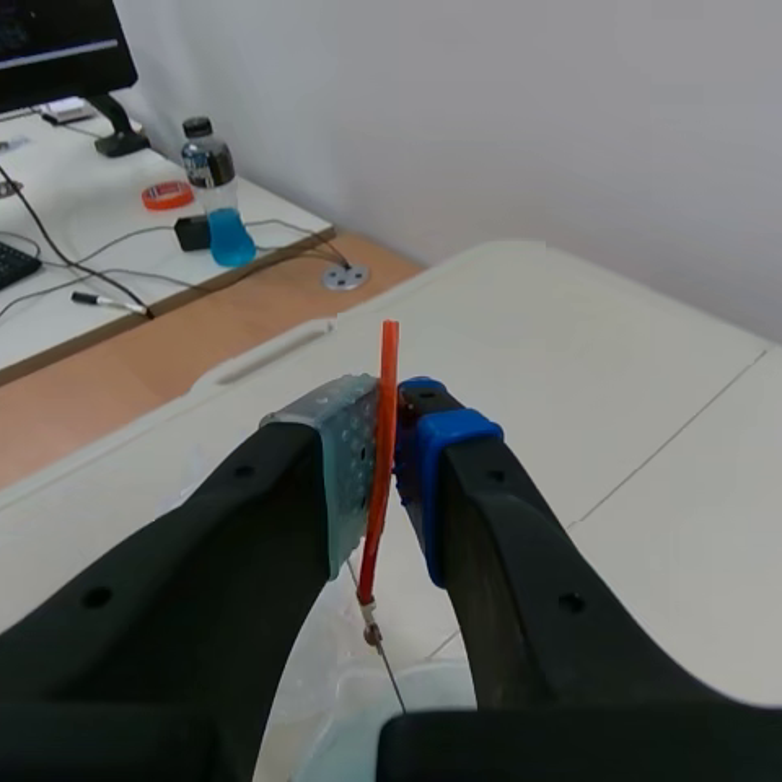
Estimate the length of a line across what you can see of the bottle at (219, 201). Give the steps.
True span ≈ 22.7 cm
Edge pixels: (195, 117), (238, 266)
Span in pixels = √((238 − 195)² + (266 − 117)²) = 155 px
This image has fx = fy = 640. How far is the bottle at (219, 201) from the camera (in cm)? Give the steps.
Distance from the camera = focal length × true span ÷ span in pixels = 640 × 22.7 ÷ 155 = 93.7 cm
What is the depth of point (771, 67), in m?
0.513
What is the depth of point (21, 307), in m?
0.958
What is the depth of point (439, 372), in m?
0.482
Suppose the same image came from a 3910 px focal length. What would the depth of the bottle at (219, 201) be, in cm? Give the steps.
Distance from the camera = focal length × true span ÷ span in pixels = 3910 × 22.7 ÷ 155 = 572.6 cm
